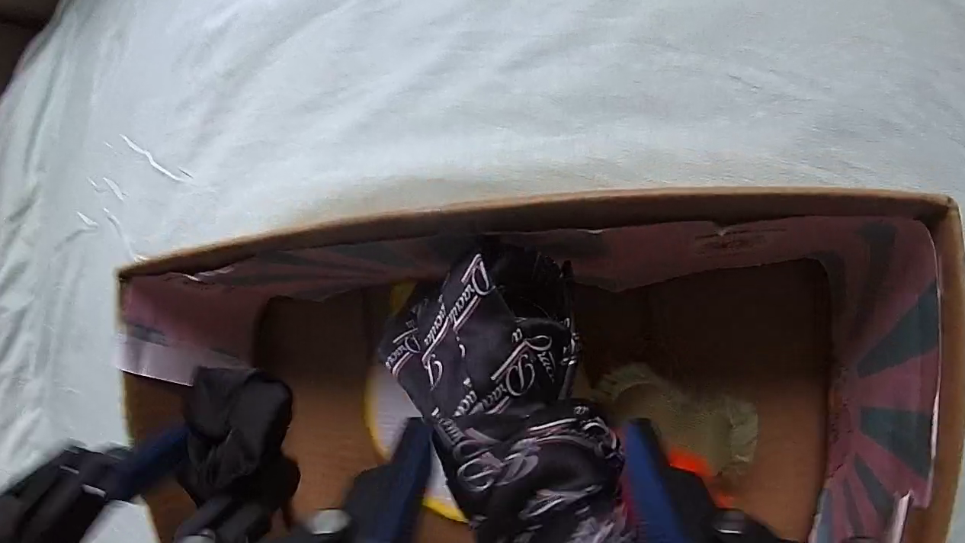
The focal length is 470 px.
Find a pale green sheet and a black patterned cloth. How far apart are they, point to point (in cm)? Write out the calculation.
Pale green sheet: at (525, 22), depth ≈ 18.8 cm
Black patterned cloth: at (510, 388), depth ≈ 11.2 cm
Difference across the image ≈ 15.3 cm
Depth difference = 18.8 - 11.2 = 7.6 cm
Total distance = sqrt(difference across the image^2 + depth difference^2) = sqrt(15.3^2 + 7.6^2) = 17.1 cm
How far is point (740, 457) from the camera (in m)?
0.136
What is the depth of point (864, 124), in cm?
15.0
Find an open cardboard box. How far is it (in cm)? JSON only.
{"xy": [525, 213], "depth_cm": 10.4}
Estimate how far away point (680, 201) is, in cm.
9.3
